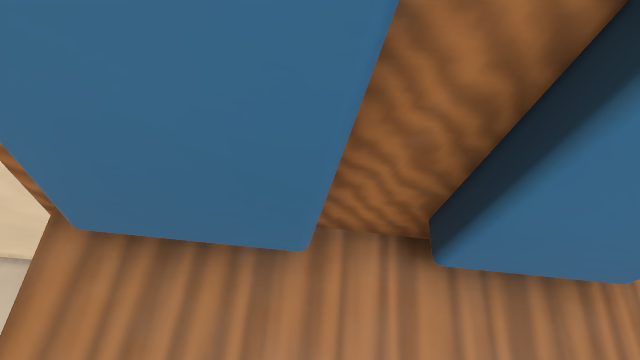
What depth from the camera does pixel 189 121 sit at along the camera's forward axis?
0.187 meters

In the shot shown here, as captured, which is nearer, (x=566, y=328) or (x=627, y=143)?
(x=627, y=143)

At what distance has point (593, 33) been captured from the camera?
0.605 ft

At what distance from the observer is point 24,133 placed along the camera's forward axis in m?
0.201

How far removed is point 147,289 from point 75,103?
0.628ft

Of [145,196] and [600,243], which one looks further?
[600,243]

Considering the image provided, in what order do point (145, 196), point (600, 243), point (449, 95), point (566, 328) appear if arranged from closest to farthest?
point (449, 95), point (145, 196), point (600, 243), point (566, 328)

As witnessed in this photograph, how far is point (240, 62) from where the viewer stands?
155 millimetres

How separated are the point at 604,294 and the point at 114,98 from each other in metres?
0.437

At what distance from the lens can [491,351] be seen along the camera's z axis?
0.345 metres

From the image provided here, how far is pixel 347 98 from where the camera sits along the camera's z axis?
0.170 metres

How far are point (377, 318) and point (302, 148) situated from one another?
7.90 inches

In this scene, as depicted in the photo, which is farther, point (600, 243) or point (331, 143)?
point (600, 243)

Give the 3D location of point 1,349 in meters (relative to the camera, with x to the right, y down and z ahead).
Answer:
(-0.224, 0.119, 0.291)

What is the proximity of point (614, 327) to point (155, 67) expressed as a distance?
43.0 centimetres

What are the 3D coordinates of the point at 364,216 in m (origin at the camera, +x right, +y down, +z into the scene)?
(0.038, 0.031, 0.353)

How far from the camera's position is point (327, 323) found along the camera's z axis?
0.335 meters

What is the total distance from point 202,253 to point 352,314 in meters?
0.135

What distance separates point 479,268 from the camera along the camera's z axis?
33.5cm

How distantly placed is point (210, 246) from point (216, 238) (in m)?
0.051

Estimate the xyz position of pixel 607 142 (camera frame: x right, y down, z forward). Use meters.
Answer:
(0.129, -0.017, 0.187)

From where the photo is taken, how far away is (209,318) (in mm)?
323

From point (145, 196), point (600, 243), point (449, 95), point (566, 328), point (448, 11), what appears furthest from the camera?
point (566, 328)
